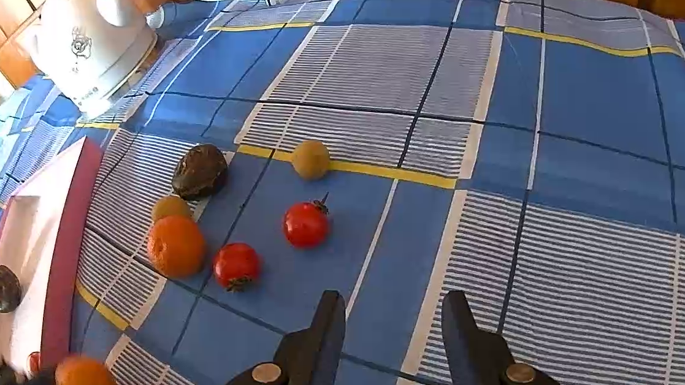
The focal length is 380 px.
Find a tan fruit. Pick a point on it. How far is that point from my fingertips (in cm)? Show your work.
Where the fingertips would meet: pixel (395, 304), depth ≈ 12.9 cm
Tan fruit: pixel (309, 158), depth ≈ 22.7 cm
Forward = object depth - fingertip depth = 22.7 - 12.9 = 9.8 cm
Right of the fingertips ≈ -5.2 cm
Down from the fingertips ≈ -6.2 cm
Total distance = √(forward² + right² + down²) = √(9.8² + (-5.2)² + (-6.2)²) = 12.7 cm
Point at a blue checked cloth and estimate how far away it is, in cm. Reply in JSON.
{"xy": [664, 211], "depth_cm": 17.7}
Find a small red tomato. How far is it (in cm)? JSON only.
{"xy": [235, 263], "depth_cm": 19.1}
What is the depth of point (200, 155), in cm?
23.8
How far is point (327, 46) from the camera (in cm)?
31.2
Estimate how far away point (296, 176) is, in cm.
24.0
